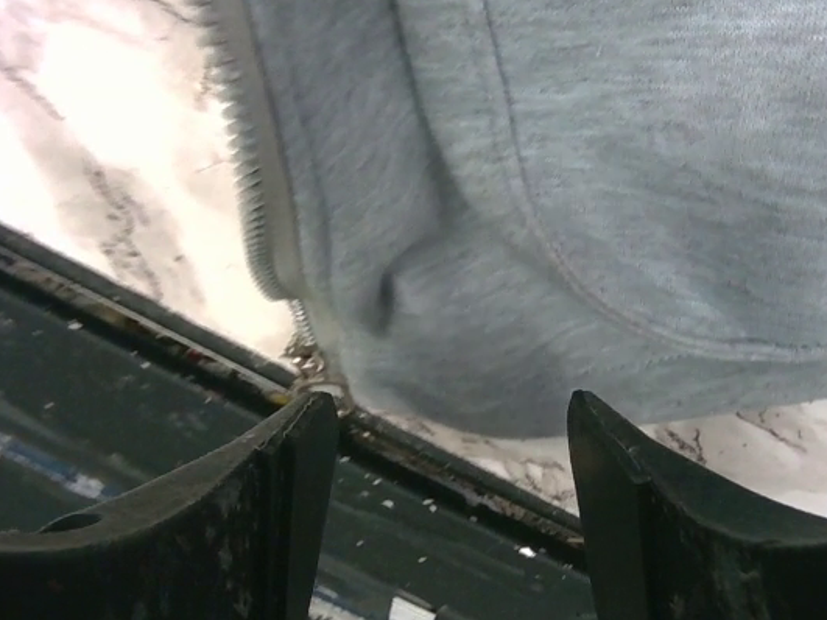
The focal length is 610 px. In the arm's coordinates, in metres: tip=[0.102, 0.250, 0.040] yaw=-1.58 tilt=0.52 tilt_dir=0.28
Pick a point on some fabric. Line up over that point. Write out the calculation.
Fabric: at (654, 179)
Where the gripper would land: (465, 374)
Offset right in the picture ≈ 0.042 m
Offset up in the picture ≈ 0.055 m
Picture right, in the arm's axes = (cos(yaw), sin(yaw)) = (cos(-1.58), sin(-1.58)) = (-0.009, -1.000)
Picture up, in the arm's axes = (-sin(yaw), cos(yaw)) = (1.000, -0.009)
Move = offset right × picture right + offset up × picture up = 0.042 × (-0.009, -1.000) + 0.055 × (1.000, -0.009) = (0.055, -0.042) m
Goal = tip + move = (0.102, 0.250) + (0.055, -0.042) = (0.157, 0.208) m
Distance to move = √(0.055² + (-0.042)²) = 0.069 m
Lined up before moving (within 0.02 m)? 0.069 ≥ 0.02, so no
